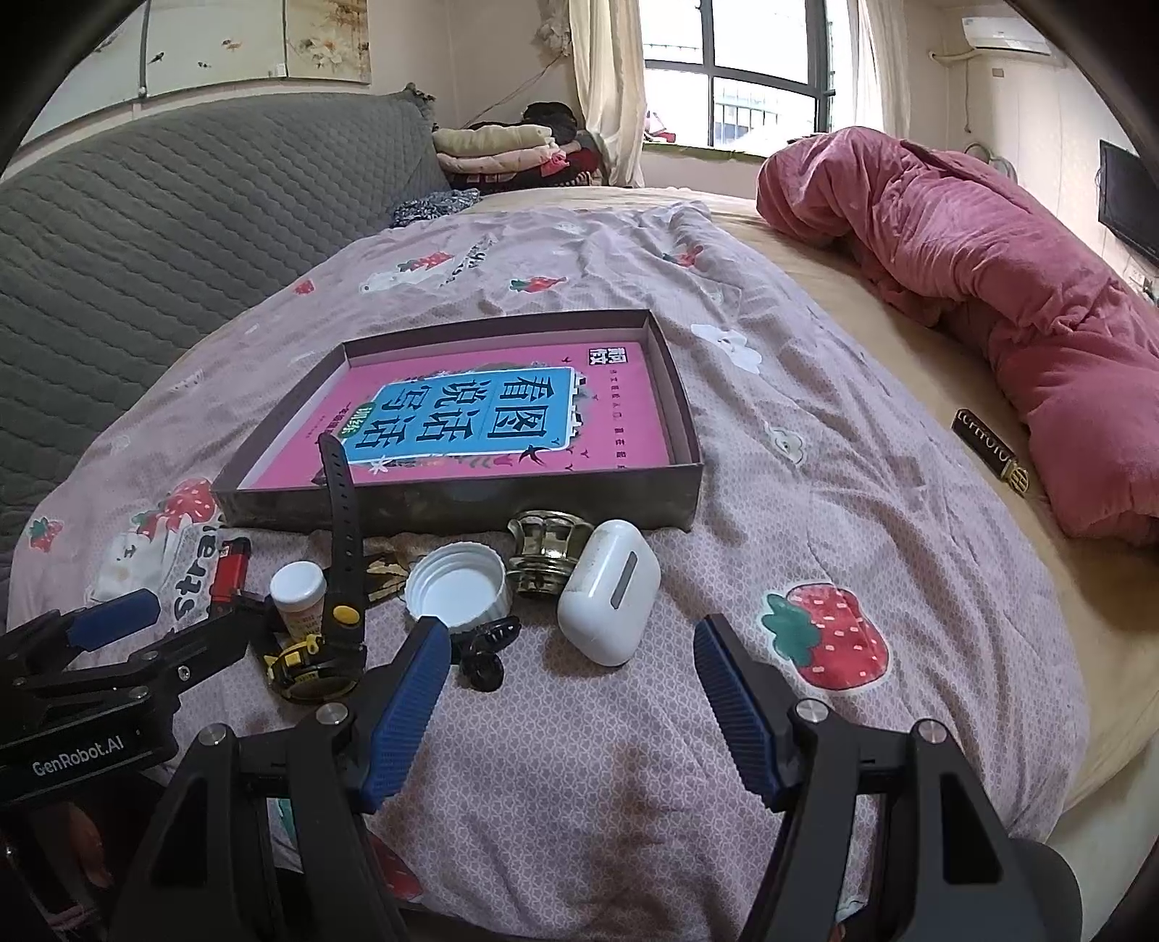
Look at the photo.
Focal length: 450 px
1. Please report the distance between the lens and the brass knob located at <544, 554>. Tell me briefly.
About 19 cm from the camera.
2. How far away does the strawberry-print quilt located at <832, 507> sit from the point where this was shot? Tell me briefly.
23 cm, roughly.
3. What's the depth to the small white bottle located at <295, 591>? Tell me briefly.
Approximately 16 cm.
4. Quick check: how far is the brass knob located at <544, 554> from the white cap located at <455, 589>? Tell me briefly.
Best guess: 5 cm.
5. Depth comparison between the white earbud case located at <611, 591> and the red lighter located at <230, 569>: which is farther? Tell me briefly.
That's the red lighter.
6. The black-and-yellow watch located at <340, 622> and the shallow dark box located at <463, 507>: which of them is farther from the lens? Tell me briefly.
The shallow dark box is further away.
